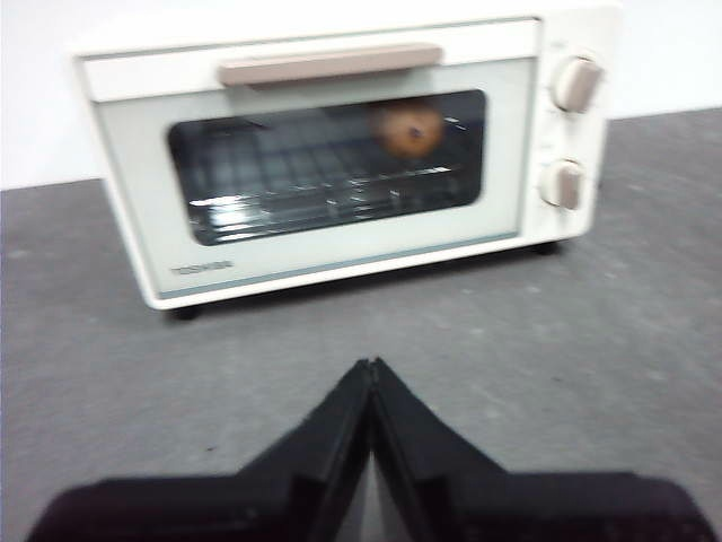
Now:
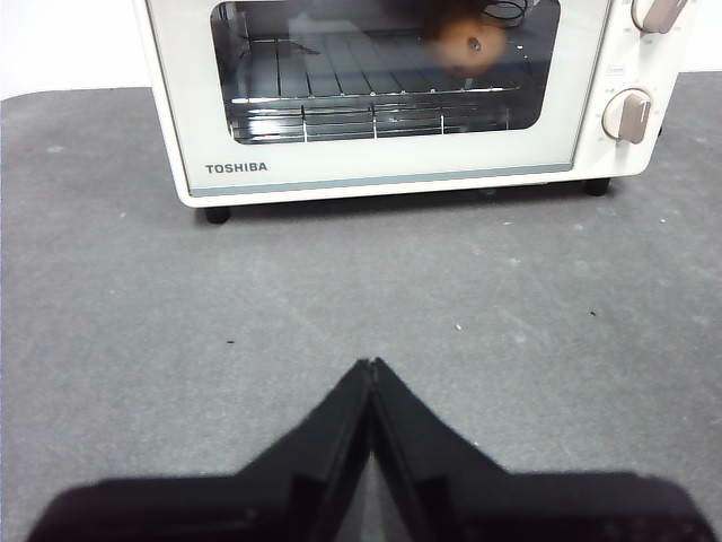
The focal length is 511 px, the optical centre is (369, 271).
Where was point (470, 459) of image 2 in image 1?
on the gripper
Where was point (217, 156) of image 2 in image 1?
[182, 257]
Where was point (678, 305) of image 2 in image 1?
[633, 362]
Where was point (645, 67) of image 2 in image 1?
[572, 141]
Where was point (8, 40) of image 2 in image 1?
out of view
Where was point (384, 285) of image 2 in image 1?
hidden
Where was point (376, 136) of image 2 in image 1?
[336, 223]
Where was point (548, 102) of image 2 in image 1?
[488, 178]
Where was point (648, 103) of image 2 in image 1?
[579, 173]
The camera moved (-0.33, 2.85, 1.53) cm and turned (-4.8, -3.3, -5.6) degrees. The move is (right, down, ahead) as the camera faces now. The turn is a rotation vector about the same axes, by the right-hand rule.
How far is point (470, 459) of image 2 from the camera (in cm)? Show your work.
Match in image 1: it moves with the camera, so can't triangulate
Depth ≈ 8.2 cm
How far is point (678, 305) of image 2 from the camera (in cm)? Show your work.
Match in image 1: (633, 362)
Lens distortion: small
Corrected for the turn = (633, 362) rotated by (4.8, 3.3, 5.6) degrees = (659, 348)
Parallax in y = 348 − 305 = 43 px
Pixels from centre = 348 − 271 = 77 px
Depth = (focal length × move down − pixels from centre × move ahead) ÷ parallax = (511 × 2.85 − 77 × 1.53) ÷ 43 = (1456.35 − 117.81) ÷ 43 = 1338.54 ÷ 43 = 31.1 cm
